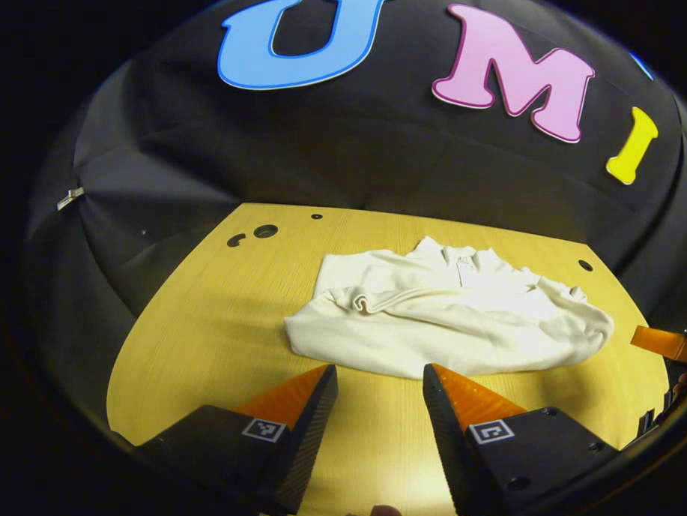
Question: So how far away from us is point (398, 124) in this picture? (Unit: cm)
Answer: Approx. 36.4 centimetres.

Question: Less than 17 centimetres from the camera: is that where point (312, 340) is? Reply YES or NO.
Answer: NO.

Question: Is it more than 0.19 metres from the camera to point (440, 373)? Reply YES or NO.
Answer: NO.

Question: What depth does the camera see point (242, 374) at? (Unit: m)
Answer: Approx. 0.242 metres.

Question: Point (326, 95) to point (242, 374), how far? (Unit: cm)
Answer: Approx. 49.4 centimetres.

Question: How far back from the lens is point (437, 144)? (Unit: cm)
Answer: Approx. 38.3 centimetres.

